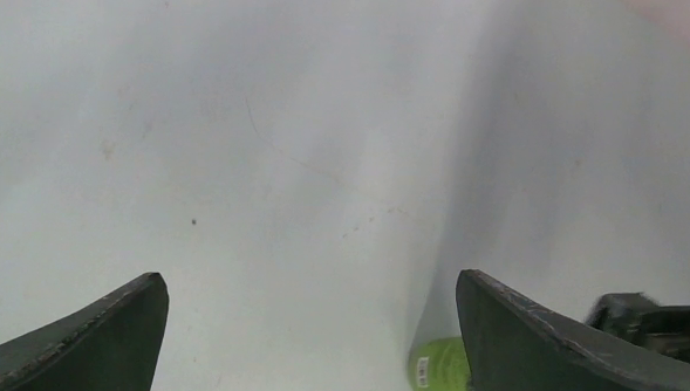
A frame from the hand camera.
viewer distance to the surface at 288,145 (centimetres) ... 37.2
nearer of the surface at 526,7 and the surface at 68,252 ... surface at 68,252
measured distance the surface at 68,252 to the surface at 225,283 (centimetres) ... 9.6
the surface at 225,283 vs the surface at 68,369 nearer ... surface at 68,369
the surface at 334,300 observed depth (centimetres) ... 34.4
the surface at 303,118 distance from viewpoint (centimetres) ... 38.5
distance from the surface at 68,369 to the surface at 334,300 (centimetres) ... 26.4
